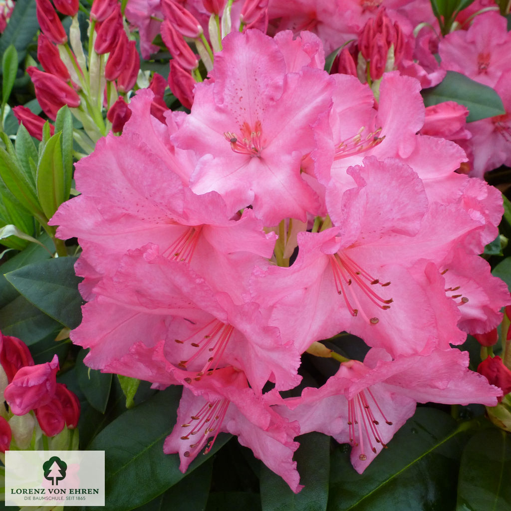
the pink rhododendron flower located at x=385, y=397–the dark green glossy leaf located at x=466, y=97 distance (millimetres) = 149
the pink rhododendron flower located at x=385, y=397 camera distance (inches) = 10.9
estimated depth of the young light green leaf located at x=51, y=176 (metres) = 0.309
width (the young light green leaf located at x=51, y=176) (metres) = 0.011
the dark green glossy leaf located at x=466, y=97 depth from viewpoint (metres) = 0.338
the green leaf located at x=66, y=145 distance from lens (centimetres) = 31.6
